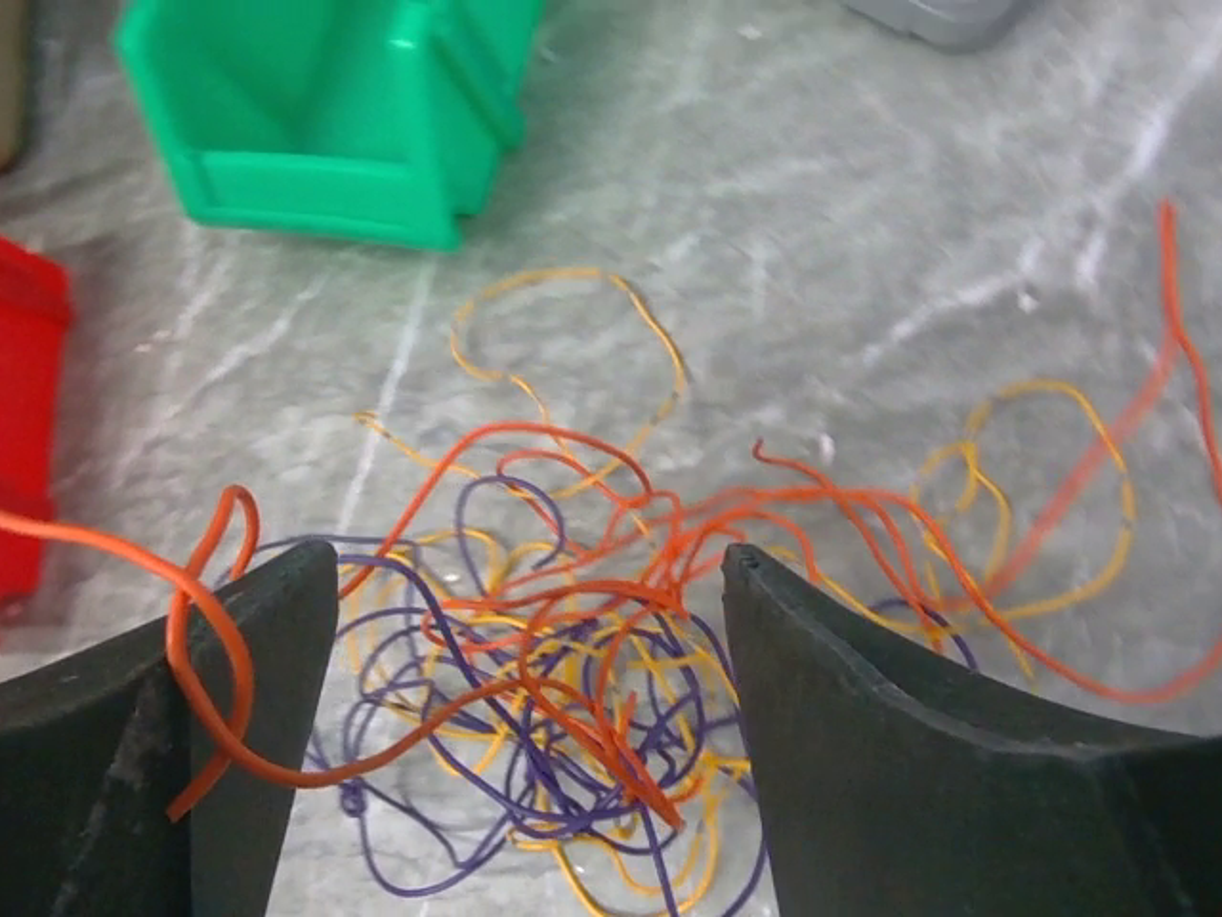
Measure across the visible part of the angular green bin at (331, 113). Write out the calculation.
Actual size ≈ 13.4 cm
Edge pixels: (149, 125), (522, 125)
Apparent size = 522 - 149 = 373 px
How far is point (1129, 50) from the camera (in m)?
0.250
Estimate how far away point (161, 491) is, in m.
0.332
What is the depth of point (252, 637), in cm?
10.9
